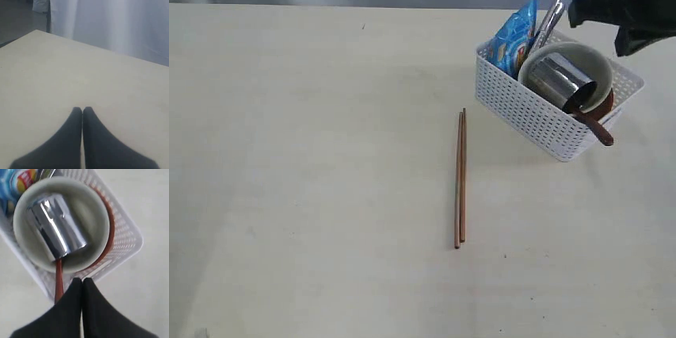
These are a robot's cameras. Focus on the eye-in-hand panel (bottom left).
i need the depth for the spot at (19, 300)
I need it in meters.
Approximately 0.292m
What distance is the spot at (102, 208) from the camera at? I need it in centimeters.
Approximately 21.6cm
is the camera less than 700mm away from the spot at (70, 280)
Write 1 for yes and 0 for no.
1
